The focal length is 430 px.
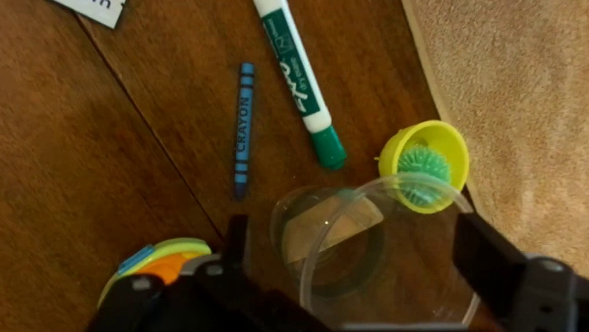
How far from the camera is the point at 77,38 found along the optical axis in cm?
22.5

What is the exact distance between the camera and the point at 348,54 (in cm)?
28.5

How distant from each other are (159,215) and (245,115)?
0.261 feet

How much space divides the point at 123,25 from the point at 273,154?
0.11 metres

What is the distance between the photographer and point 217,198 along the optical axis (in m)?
0.26

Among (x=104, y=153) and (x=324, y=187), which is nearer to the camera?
(x=104, y=153)

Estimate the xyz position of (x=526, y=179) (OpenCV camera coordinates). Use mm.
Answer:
(186, 11, 351)

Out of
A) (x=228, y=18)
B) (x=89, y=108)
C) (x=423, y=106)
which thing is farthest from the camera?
(x=423, y=106)

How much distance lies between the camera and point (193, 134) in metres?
0.25

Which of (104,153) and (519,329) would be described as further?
(104,153)

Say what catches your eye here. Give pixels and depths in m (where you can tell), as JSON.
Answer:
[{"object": "marker", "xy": [293, 71], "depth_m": 0.257}, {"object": "clear cup", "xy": [366, 266]}, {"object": "yellow cup", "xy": [458, 158], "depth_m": 0.289}]

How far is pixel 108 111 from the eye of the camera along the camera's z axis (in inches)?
9.24

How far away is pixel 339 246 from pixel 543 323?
20.2 centimetres

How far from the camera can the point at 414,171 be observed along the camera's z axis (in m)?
0.28

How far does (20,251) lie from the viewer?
0.742 feet

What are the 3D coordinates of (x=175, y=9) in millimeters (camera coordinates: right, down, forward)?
(-68, -89, 241)

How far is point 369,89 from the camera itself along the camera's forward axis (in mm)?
294
